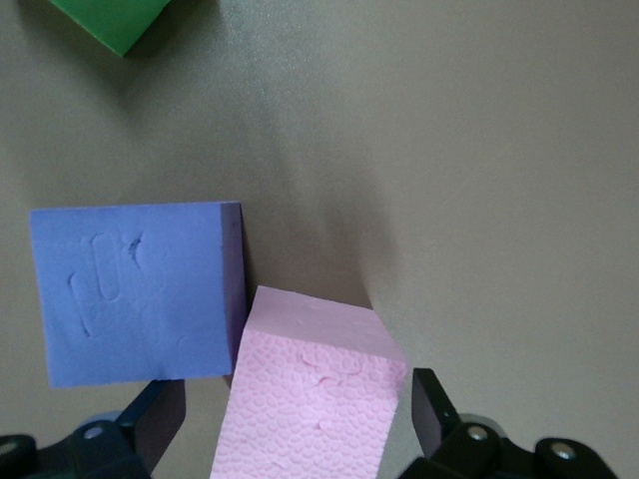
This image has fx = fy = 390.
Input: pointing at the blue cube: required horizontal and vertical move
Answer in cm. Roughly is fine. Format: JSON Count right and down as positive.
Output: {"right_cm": -5, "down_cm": -5}
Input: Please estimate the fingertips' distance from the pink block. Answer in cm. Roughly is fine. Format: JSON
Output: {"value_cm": 3}
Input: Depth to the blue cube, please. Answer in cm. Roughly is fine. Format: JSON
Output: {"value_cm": 12}
